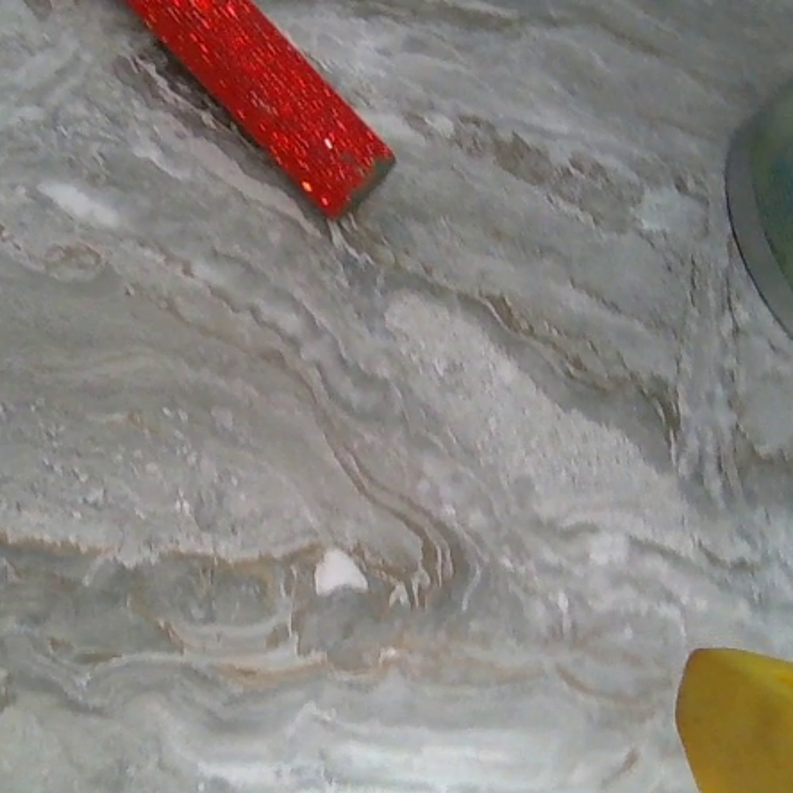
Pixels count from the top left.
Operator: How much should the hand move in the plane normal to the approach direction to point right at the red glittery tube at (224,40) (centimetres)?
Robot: It's 4 cm left and 9 cm up.
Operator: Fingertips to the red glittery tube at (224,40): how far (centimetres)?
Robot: My estimate: 28 cm.
